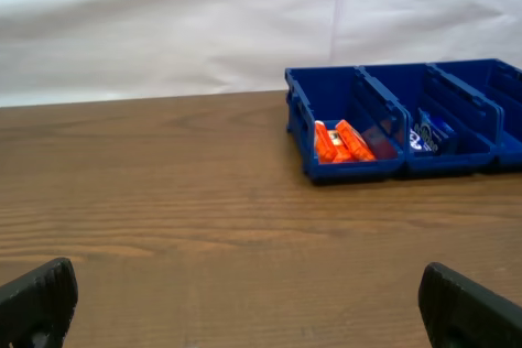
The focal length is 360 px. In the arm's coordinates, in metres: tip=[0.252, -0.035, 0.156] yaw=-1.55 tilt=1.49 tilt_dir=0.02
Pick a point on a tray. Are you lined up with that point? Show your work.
Tray: pixel (452, 161)
Going straight down, the gripper lands: below the image
Error right in the image ≈ 0.206 m
Error up in the image ≈ 0.266 m
Image right, in the arm's axes = (cos(yaw), sin(yaw)) = (cos(-1.55), sin(-1.55)) = (0.021, -1.000)
Image up, in the arm's axes = (-sin(yaw), cos(yaw)) = (1.000, 0.021)
Move = error right * image right + error up * image up = 0.206 * (0.021, -1.000) + 0.266 * (1.000, 0.021) = (0.270, -0.200) m
Goal = tip + move = (0.252, -0.035) + (0.270, -0.200) = (0.522, -0.235) m
Length of the move = sqrt(0.270^2 + (-0.200)^2) = 0.336 m
Lined up (within 0.02 m)? 0.336 >= 0.02, so no
